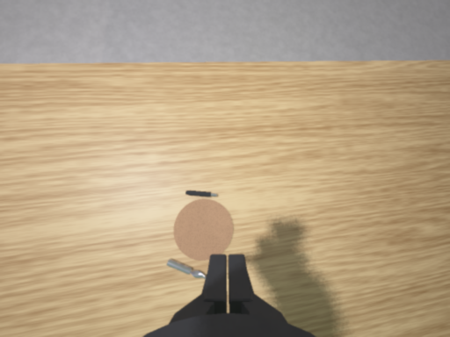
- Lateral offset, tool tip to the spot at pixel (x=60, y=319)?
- Left by 22.3 centimetres.
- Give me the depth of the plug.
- Around 29.0 centimetres.
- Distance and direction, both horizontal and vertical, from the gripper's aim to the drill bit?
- Left by 6.1 centimetres / down by 11.2 centimetres.
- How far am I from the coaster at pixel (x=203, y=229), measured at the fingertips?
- Around 19.6 centimetres.
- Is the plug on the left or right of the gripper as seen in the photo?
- Left.
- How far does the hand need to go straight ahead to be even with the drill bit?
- Around 15.8 centimetres.
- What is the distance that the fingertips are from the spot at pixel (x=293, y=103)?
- Around 34.4 centimetres.
